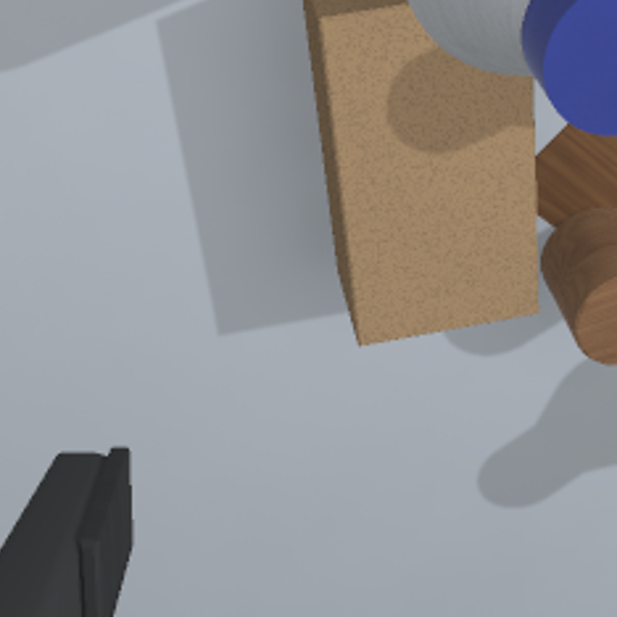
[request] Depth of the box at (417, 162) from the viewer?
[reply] 0.359 m
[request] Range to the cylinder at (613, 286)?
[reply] 0.400 m
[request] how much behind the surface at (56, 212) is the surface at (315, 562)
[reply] 0.114 m
